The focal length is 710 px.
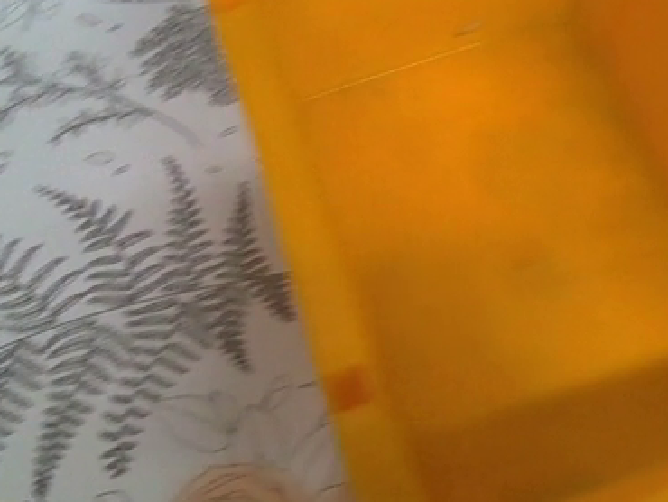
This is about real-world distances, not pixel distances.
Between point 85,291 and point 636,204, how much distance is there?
0.169 meters

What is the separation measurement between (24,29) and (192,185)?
97 mm

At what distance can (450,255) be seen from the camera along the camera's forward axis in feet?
0.679

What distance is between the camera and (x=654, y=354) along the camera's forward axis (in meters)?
0.188

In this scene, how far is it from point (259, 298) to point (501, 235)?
0.075 m

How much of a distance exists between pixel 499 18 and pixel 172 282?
13.3 centimetres

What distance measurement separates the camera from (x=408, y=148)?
0.730 feet

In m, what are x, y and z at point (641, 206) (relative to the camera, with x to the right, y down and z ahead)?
(0.092, -0.013, 0.205)

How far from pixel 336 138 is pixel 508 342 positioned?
8.5cm

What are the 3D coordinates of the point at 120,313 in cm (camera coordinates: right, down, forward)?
(-6.4, 1.9, 21.6)

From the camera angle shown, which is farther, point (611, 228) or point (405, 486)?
point (611, 228)

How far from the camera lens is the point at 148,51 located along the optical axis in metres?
0.255

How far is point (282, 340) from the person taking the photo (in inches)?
8.11

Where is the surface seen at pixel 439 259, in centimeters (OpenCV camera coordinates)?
(3.1, 0.3, 20.7)

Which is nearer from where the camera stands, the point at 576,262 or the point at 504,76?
the point at 576,262

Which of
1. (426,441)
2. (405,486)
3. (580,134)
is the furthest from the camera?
(580,134)

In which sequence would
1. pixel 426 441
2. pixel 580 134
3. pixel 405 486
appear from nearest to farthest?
1. pixel 405 486
2. pixel 426 441
3. pixel 580 134

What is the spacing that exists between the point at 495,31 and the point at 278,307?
0.378 feet

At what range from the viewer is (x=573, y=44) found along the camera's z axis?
0.754 feet

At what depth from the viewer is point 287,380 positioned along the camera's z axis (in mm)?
201

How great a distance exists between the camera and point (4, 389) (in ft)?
0.694

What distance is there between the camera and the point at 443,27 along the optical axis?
223 mm
